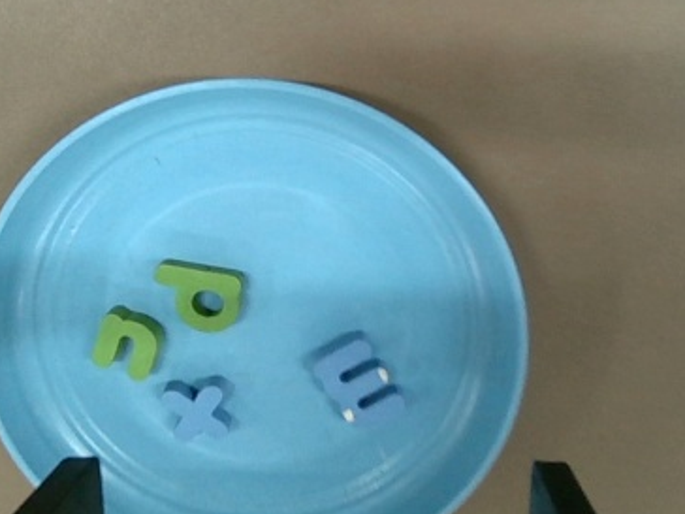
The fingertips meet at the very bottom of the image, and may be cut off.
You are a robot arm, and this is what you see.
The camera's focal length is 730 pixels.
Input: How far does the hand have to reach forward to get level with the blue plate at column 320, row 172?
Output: ~10.9 cm
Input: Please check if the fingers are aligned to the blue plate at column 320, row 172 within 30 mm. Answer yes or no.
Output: no
